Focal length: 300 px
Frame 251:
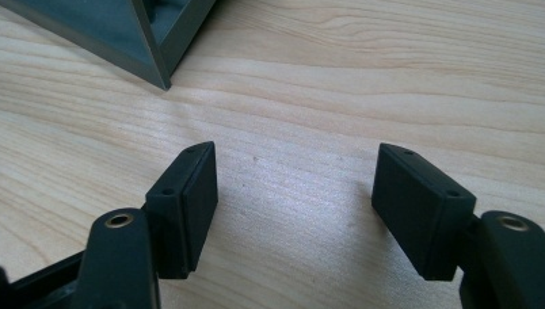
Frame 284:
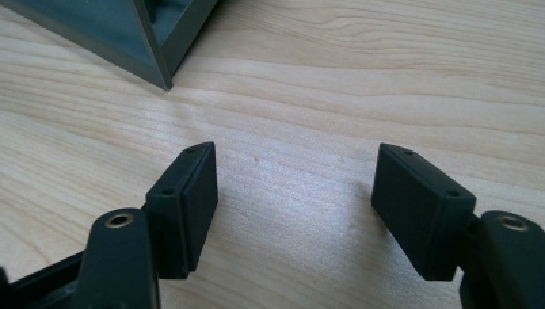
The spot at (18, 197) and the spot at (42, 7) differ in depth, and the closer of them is the spot at (18, 197).
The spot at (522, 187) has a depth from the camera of 110 mm.
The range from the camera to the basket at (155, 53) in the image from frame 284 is 114 mm.
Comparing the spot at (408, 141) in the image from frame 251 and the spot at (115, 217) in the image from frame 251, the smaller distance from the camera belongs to the spot at (115, 217) in the image from frame 251.
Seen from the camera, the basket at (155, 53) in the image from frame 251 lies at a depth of 115 mm.
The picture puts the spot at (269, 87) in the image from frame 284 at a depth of 132 mm.
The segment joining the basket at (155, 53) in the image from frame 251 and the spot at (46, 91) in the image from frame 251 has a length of 57 mm.
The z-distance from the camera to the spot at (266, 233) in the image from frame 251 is 100 mm.
